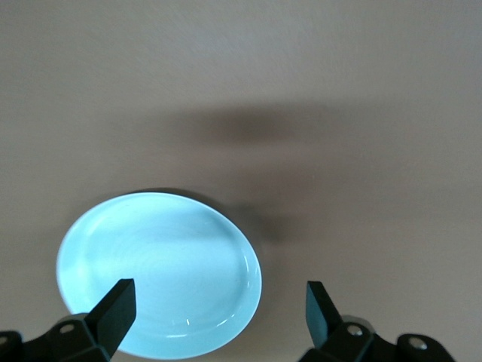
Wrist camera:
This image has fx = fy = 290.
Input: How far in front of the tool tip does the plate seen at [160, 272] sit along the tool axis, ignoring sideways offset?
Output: About 12.0 cm, forward only.
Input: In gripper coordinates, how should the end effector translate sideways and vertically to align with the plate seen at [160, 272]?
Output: It's 7.0 cm left and 4.4 cm down in the gripper's frame.
